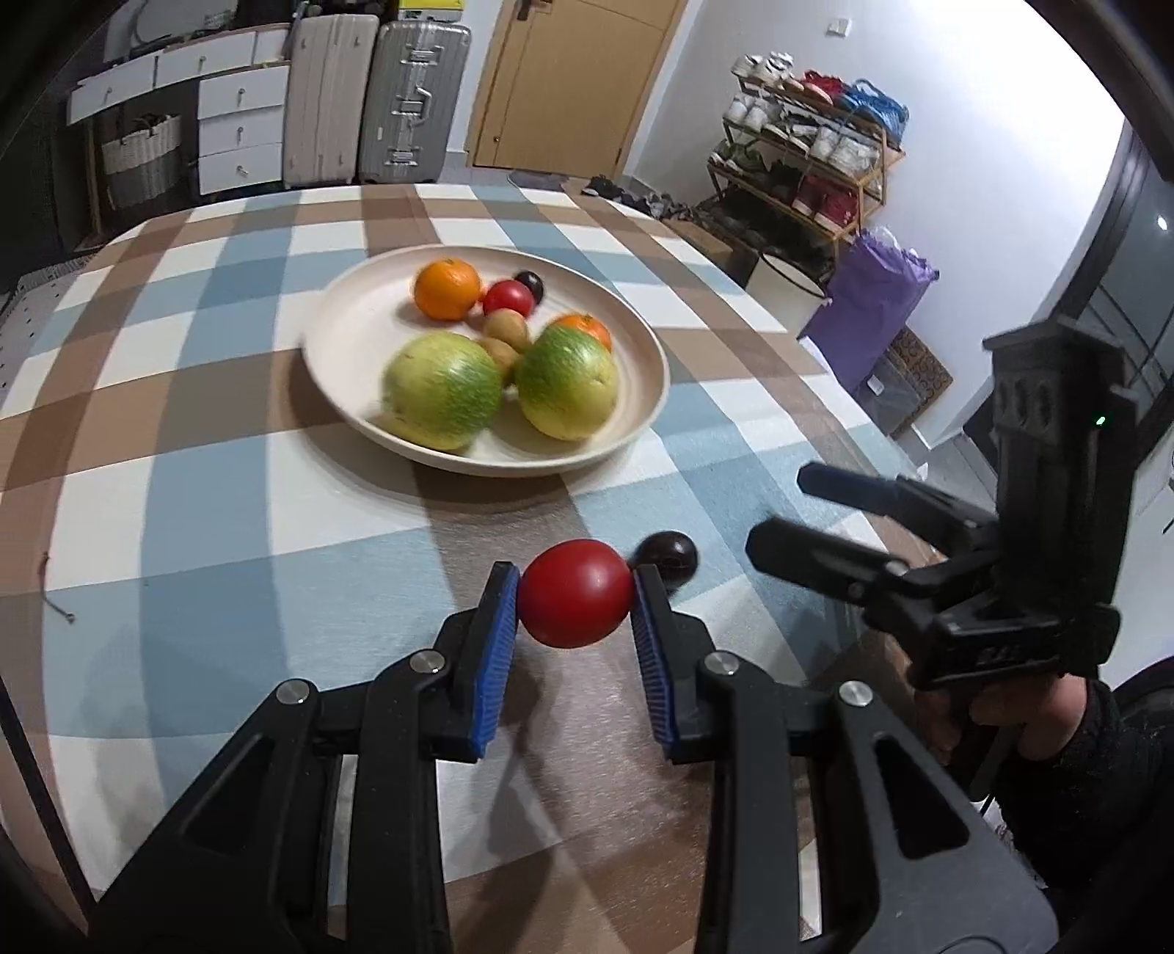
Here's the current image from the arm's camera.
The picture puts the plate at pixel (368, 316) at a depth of 9.2 inches.
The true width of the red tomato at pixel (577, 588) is 1.3 inches.
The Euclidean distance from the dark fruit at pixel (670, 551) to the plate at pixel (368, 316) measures 8.1 inches.
